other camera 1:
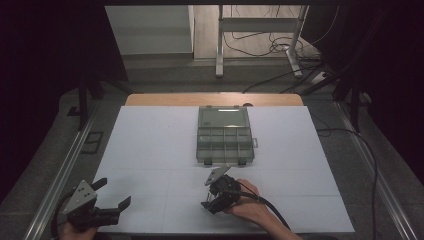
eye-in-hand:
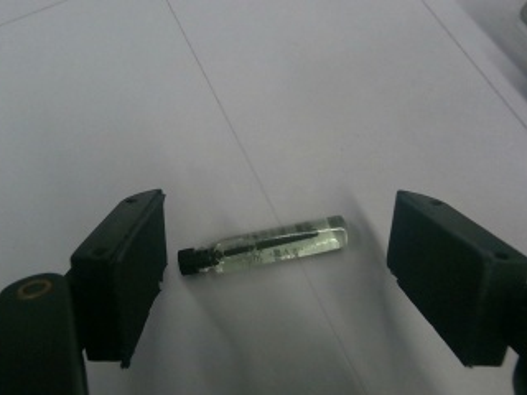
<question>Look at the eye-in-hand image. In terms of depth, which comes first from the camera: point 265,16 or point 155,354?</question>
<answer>point 155,354</answer>
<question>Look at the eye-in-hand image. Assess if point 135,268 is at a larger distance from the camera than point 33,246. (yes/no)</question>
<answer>No.</answer>
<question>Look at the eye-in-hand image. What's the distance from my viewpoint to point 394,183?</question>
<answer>12.4 centimeters, roughly.</answer>
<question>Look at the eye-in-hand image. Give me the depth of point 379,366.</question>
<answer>Maybe 10.7 centimeters.</answer>
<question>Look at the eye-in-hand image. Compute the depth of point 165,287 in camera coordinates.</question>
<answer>Point 165,287 sits about 11.3 centimeters away.</answer>
